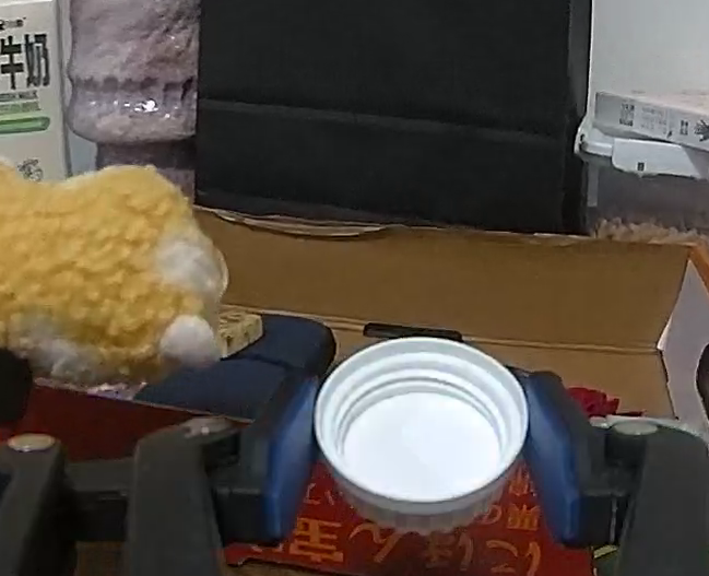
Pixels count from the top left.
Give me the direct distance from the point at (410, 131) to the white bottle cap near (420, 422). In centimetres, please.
Around 37.0 cm, point to point.

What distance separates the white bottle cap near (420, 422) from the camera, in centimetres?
I'd estimate 13.7 cm.

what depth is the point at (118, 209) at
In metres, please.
0.192 m, roughly.

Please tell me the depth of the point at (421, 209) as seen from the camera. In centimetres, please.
Estimated at 50.0 cm.

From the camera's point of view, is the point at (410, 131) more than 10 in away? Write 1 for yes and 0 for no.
1

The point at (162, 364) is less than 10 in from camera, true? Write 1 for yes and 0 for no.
1

